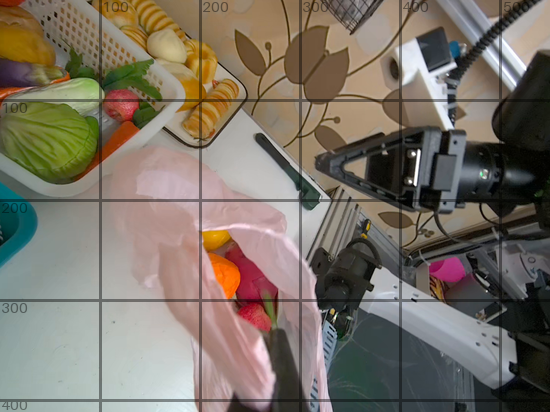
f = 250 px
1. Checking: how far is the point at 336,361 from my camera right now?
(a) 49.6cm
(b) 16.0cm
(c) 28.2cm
(a) 49.6cm
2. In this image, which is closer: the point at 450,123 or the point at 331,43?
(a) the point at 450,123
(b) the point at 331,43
(a) the point at 450,123
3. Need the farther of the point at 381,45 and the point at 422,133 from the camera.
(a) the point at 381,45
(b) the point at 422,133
(a) the point at 381,45
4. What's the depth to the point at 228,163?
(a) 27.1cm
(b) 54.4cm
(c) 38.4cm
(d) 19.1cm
(b) 54.4cm
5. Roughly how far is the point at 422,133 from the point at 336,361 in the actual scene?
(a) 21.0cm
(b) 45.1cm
(b) 45.1cm
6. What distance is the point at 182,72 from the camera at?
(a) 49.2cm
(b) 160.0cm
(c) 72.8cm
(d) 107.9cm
(a) 49.2cm
